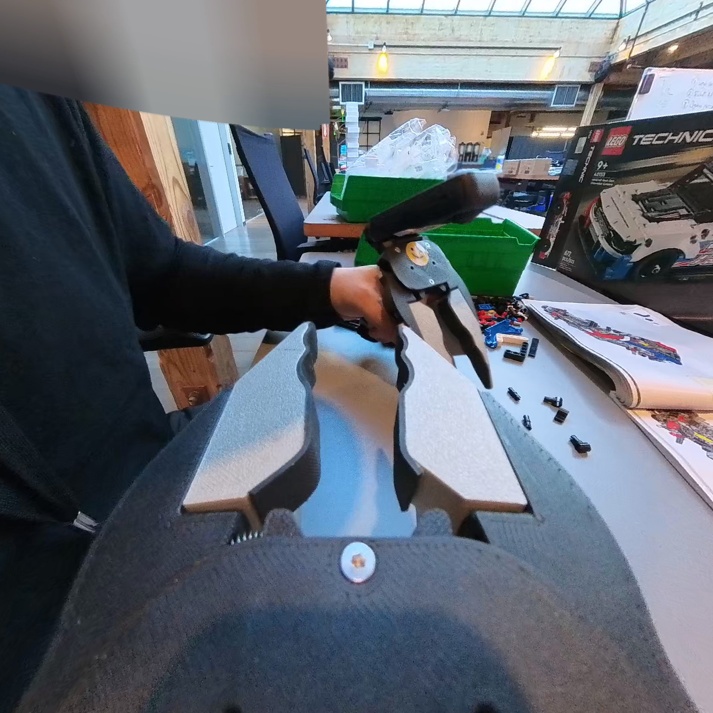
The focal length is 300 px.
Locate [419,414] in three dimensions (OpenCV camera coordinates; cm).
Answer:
(1.8, 1.6, 8.5)

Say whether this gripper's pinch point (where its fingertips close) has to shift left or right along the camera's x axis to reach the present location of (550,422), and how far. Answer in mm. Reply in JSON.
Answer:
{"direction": "right", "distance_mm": 179}

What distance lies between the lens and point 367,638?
4.2 cm

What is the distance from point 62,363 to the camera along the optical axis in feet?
0.605

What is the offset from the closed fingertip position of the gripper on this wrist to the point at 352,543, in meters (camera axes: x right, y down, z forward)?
(0.000, 0.047, -0.101)

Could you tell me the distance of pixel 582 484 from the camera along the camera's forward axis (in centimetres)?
22.2

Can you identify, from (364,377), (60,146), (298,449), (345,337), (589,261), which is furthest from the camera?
(589,261)

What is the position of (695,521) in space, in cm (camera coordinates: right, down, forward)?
(22.6, 11.0, 19.9)

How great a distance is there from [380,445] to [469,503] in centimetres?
19.3

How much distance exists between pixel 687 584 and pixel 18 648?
1.180 ft

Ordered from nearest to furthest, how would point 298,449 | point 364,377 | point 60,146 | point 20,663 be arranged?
point 298,449, point 20,663, point 60,146, point 364,377

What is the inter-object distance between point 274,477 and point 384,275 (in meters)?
0.220

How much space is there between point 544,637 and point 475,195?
225 millimetres

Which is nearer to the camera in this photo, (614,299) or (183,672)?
(183,672)

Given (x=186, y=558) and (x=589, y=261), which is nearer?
(x=186, y=558)

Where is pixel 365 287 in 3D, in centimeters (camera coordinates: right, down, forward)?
(0.9, -6.8, 29.7)

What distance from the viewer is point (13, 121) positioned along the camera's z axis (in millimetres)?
169

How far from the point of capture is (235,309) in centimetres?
35.0

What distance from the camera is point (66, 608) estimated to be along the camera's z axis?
4.8cm

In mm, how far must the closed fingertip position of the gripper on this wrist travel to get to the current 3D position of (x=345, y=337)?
252

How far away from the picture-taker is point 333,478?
8.83 inches

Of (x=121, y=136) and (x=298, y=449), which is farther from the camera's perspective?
(x=121, y=136)

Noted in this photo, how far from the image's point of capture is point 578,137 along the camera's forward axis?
0.580m

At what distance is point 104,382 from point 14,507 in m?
0.085

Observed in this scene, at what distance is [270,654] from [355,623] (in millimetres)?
12

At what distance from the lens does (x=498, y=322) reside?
0.412 meters

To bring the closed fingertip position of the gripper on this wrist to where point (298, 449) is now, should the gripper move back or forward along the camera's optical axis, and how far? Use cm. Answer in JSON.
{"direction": "back", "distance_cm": 7.9}
